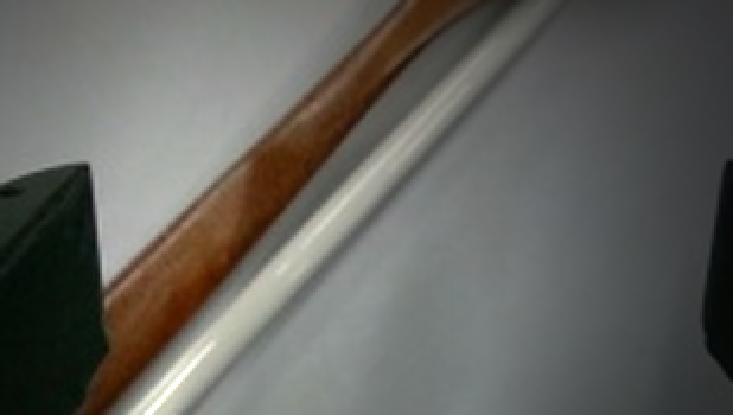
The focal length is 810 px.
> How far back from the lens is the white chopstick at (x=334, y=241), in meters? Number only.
0.148
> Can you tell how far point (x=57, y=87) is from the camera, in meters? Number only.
0.149
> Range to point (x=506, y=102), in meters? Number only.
0.149
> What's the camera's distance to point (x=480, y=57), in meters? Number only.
0.148
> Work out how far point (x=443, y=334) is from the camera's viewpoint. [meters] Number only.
0.147
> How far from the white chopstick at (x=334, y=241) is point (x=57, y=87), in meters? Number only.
0.059
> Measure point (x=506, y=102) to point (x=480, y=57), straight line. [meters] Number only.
0.010
